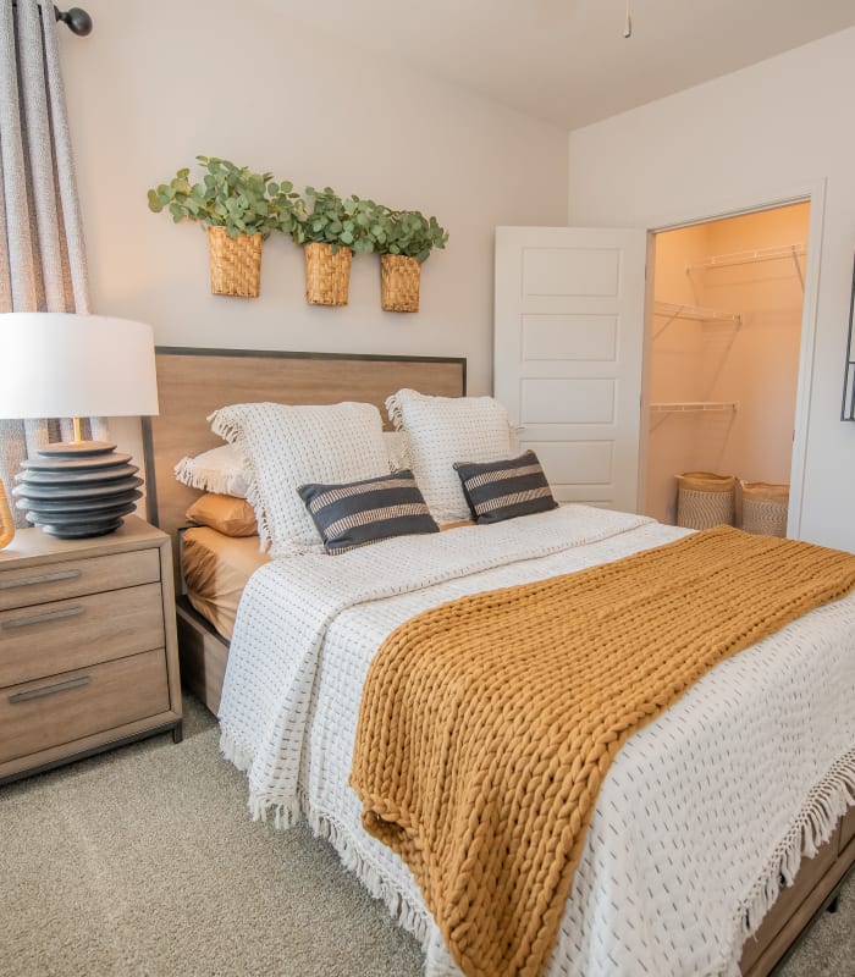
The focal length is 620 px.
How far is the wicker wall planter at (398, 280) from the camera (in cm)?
297.1
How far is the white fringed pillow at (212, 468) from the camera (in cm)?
228.5
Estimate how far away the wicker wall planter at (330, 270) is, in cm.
272.5
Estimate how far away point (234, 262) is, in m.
2.467
